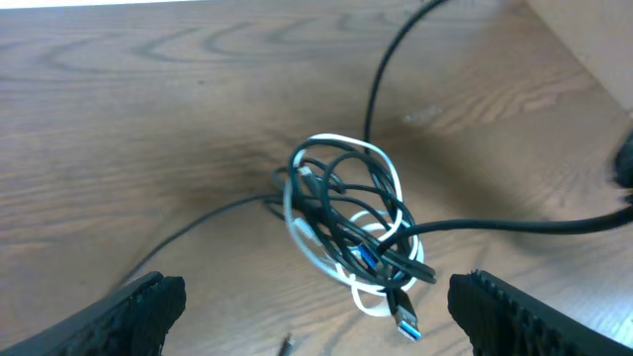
Question: Give the depth of the spot at (x=431, y=245) relative to the camera. Use inches. Answer in a sentence.
Answer: The depth is 16.7 inches.

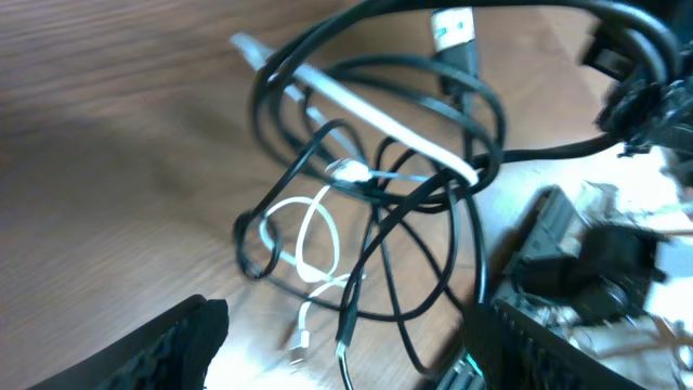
Question: Give the depth of the spot at (x=338, y=362) relative to the camera. Use inches. Answer in a sentence.
Answer: The depth is 13.0 inches.

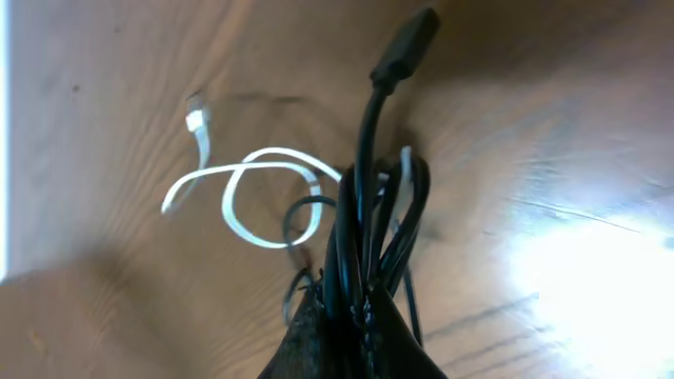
Question: Give the depth of the spot at (x=337, y=99) relative to the camera. Use inches. Answer in a sentence.
Answer: The depth is 8.3 inches.

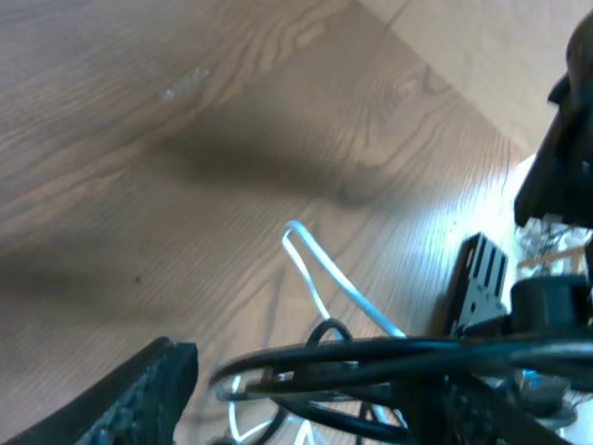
Question: Give the depth of the spot at (x=521, y=84) relative to the camera. Use inches. Answer in a sentence.
Answer: The depth is 30.2 inches.

